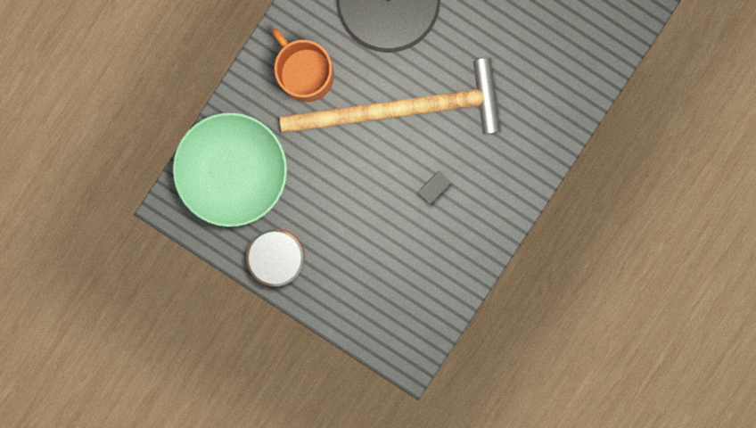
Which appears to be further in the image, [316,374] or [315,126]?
[316,374]

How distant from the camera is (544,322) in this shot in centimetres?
265.1

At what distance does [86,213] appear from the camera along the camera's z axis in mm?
2646

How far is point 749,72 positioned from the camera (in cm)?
264.1

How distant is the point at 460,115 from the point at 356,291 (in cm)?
30.8

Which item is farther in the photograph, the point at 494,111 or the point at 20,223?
the point at 20,223

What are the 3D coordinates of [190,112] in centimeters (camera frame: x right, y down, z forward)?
(-42.2, -22.8, 264.2)

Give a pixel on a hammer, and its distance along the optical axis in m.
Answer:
(410, 106), 1.742 m

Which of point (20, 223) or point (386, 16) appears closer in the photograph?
point (386, 16)

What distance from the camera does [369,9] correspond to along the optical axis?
5.732 ft

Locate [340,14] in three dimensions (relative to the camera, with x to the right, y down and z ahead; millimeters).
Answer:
(-56, -297, 1750)

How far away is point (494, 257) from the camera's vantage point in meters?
1.772

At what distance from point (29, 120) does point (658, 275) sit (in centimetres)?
145.8

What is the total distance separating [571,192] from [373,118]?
1005 millimetres

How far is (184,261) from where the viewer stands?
264.8cm

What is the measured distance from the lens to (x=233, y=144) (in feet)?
5.788

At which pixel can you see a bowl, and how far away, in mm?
(229, 169), 1765 mm

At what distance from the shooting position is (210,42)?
2.639 meters

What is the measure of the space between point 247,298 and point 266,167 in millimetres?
934
